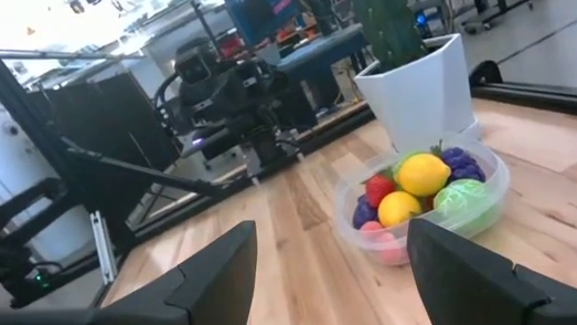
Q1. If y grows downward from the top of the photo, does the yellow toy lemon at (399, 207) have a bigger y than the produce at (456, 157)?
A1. Yes

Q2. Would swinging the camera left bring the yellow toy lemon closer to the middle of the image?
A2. No

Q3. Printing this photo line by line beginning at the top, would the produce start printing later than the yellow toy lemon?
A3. No

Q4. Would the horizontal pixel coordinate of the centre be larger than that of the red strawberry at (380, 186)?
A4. No

